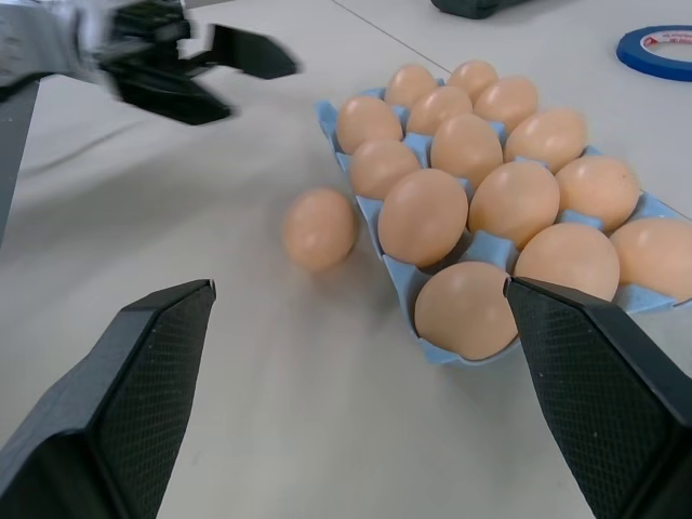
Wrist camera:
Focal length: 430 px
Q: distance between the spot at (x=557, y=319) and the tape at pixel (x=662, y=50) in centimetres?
44.8 centimetres.
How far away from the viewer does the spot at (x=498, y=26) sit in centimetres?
48.6 centimetres.
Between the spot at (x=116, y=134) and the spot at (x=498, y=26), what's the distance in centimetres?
42.7 centimetres.
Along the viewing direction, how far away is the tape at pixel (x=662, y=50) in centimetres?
38.7 centimetres.
